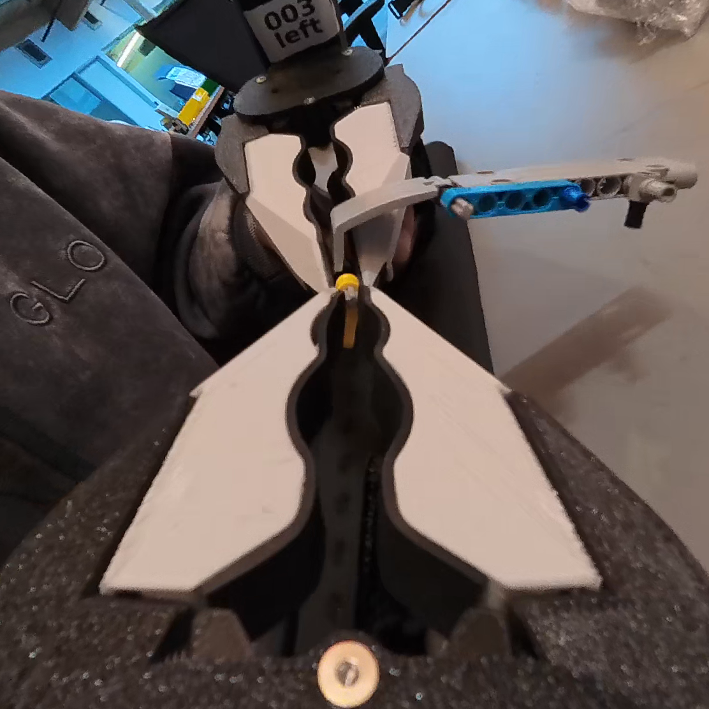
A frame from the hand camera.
<question>What's the depth to the spot at (495, 648)? Answer in centimeters. Just the number.</question>
<answer>5.7</answer>
<question>Tell me how far into the scene the spot at (327, 213) sits, measured from the camera. Answer in centimeters. Just the number.</question>
<answer>24.5</answer>
<question>dist the spot at (433, 539) to the spot at (511, 508)? Answer in centimeters. Just the number.</question>
<answer>1.3</answer>
<question>Which sits in front relative to the camera, the spot at (121, 332) or the spot at (44, 425)?</question>
<answer>spot at (44, 425)</answer>
<question>Please tell me the depth of the spot at (433, 539) as seen from the camera. Answer in centimeters. Just the number.</question>
<answer>6.9</answer>
<question>Quick one: the spot at (592, 211) or the spot at (511, 508), which is farther out from the camera?</question>
<answer>spot at (592, 211)</answer>
